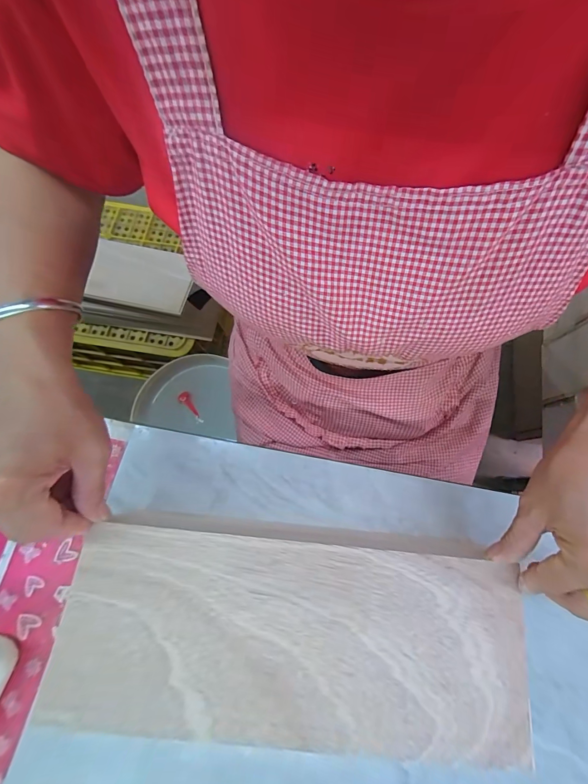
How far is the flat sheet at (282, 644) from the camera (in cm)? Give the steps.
Endpoints: (60, 622), (526, 660)
True size ~ 34.0 cm
Apparent size = sqrt((526 - 60)**2 + (660 - 622)**2) = 468 px
Focal length ~ 340 px
Depth = focal length * true size / apparent size = 340 * 34.0 / 468 = 24.7 cm
